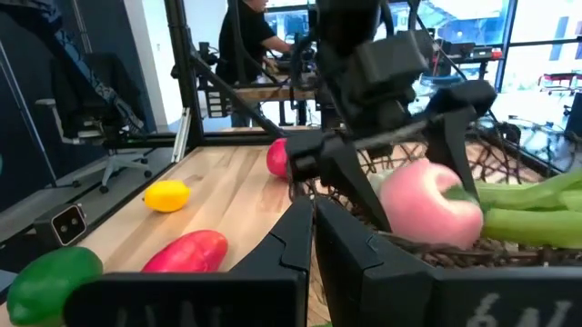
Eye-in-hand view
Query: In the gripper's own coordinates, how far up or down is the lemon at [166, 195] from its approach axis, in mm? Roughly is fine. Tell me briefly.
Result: Go 154 mm down.
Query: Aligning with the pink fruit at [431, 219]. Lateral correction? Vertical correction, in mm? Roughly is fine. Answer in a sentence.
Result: The planar move that aligns the end effector with the pink fruit at [431, 219] is 87 mm right and 52 mm down.
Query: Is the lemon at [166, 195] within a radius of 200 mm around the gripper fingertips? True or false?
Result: False.
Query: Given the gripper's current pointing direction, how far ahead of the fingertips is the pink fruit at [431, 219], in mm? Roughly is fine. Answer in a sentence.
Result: Along where the gripper points, the separation between its tips and the pink fruit at [431, 219] is 83 mm.
